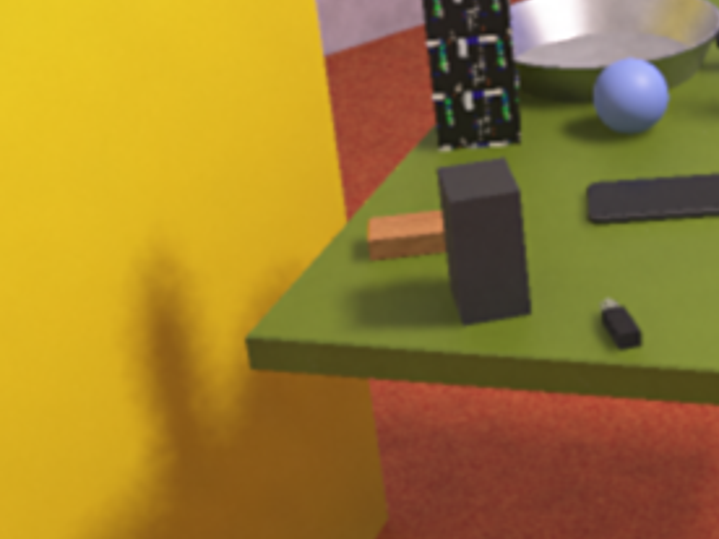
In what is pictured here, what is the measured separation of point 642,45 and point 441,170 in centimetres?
53.9

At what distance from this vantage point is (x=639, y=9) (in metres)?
1.764

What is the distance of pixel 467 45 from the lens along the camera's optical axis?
4.944ft

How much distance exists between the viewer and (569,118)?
1586 millimetres

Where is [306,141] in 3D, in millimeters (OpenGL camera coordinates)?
(-64, 155, -2136)

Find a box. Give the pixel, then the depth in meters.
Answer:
(485, 240), 1.228 meters

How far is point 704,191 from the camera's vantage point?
138.9 cm

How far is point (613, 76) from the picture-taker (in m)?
1.504

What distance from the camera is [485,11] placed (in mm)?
1492

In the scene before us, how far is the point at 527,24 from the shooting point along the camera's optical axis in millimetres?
1761

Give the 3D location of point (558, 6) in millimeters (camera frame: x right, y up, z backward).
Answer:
(203, 272, -1777)

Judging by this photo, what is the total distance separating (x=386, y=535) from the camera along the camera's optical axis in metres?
2.431

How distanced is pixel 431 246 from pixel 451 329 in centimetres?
12.5

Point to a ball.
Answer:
(631, 95)
